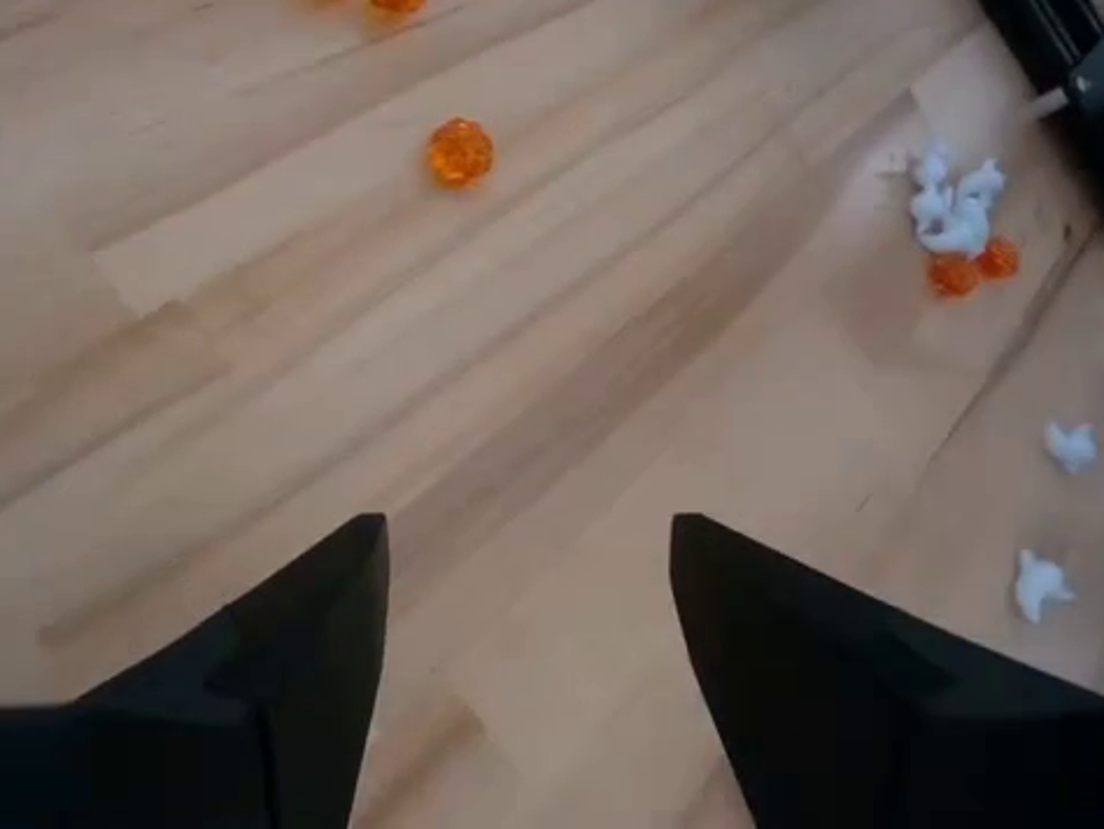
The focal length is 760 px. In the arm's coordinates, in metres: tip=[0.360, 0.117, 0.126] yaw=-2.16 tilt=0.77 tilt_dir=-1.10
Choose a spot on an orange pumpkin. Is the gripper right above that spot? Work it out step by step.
Orange pumpkin: at (460, 152)
Where the gripper would land: (316, 601)
Offset right in the image ≈ 0.036 m
Offset up in the image ≈ 0.153 m
Image right, in the arm's axes = (cos(yaw), sin(yaw)) = (cos(-2.16), sin(-2.16)) = (-0.556, -0.831)
Image up, in the arm's axes = (-sin(yaw), cos(yaw)) = (0.831, -0.556)
Move = offset right × image right + offset up × image up = 0.036 × (-0.556, -0.831) + 0.153 × (0.831, -0.556) = (0.107, -0.115) m
Target = tip + move = (0.360, 0.117) + (0.107, -0.115) = (0.467, 0.002) m
Length of the move = √(0.107² + (-0.115)²) = 0.157 m
Lined up (within 0.02 m)? 0.157 ≥ 0.02, so no
